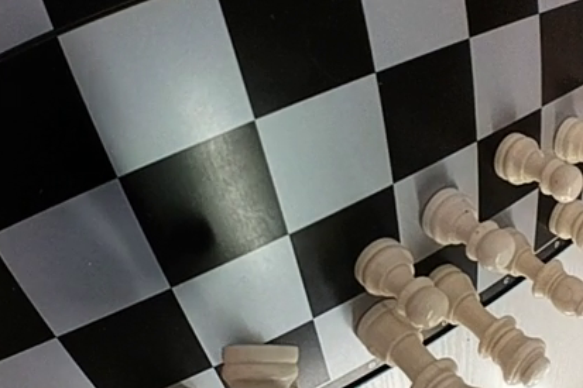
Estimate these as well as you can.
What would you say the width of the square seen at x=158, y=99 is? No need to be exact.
3 centimetres.
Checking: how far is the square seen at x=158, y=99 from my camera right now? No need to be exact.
9 centimetres.
